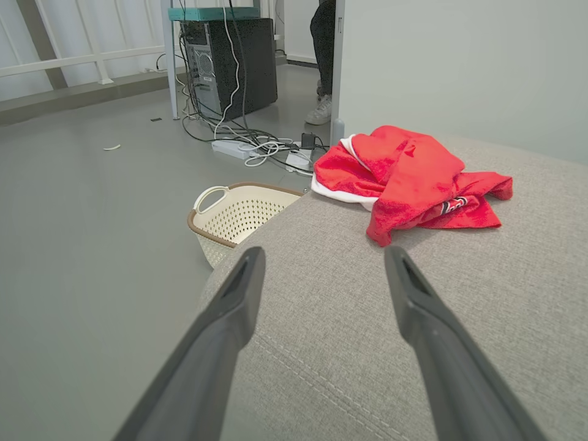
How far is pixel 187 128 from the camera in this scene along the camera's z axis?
1.660 m

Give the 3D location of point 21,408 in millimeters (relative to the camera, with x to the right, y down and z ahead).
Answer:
(-477, 327, 535)

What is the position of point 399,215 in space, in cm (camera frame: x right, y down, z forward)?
(8.4, -0.4, 23.2)

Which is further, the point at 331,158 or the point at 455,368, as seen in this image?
the point at 331,158

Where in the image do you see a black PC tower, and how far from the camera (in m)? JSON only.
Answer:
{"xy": [234, 61], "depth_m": 1.595}

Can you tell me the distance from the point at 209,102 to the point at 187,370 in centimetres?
177.2

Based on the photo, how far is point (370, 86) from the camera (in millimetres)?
827

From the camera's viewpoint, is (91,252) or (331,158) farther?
(91,252)

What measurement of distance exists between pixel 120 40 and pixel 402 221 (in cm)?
245.2

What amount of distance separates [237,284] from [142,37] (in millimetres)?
2613

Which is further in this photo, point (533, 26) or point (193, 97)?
point (193, 97)

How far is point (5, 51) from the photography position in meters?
1.726

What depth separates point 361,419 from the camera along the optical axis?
16.9 cm

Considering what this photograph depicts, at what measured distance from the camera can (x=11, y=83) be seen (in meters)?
1.791

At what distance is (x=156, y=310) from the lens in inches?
27.50

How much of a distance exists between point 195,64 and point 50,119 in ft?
3.341

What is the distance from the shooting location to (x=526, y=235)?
0.242 meters

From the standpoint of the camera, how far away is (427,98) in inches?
28.99
